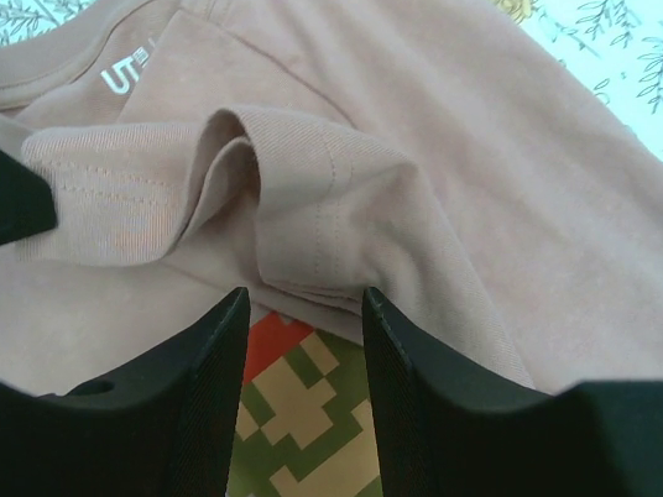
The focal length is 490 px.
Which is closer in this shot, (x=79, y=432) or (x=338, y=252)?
(x=79, y=432)

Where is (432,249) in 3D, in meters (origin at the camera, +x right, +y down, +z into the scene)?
(0.030, 0.000, 0.147)

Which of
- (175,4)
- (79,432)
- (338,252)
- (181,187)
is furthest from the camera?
(175,4)

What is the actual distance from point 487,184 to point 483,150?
0.013 m

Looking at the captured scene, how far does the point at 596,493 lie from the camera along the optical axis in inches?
1.39

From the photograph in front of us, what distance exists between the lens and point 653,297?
0.556 feet

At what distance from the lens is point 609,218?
0.174 m

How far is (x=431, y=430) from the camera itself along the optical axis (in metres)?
0.066

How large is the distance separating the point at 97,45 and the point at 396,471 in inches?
7.30

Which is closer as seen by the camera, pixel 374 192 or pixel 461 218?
pixel 374 192

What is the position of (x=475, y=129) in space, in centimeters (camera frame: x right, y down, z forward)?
(5.3, -4.4, 18.2)

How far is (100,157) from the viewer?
0.391 ft

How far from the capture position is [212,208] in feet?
0.442

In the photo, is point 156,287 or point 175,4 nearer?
point 156,287

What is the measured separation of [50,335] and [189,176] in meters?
0.094

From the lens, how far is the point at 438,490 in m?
0.065

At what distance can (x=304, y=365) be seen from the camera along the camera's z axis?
16.5 centimetres

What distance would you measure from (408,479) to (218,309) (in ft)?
0.205

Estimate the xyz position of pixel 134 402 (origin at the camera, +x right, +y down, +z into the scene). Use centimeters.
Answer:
(-2.6, 2.0, 6.3)

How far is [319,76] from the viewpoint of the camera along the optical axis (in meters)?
0.184

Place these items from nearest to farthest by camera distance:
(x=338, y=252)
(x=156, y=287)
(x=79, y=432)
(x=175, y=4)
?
1. (x=79, y=432)
2. (x=338, y=252)
3. (x=156, y=287)
4. (x=175, y=4)

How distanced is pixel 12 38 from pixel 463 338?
0.212 meters

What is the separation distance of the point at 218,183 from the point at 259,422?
0.082m
